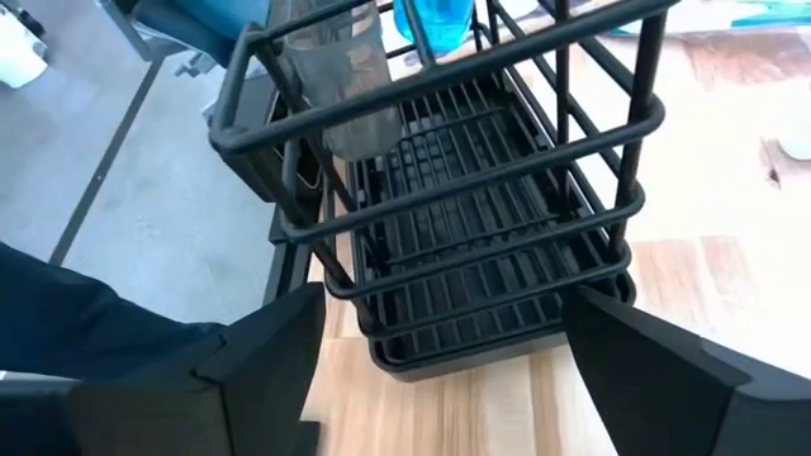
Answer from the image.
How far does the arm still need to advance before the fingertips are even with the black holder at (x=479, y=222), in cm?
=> 6.2 cm
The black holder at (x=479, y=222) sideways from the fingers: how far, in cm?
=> right 1.9 cm
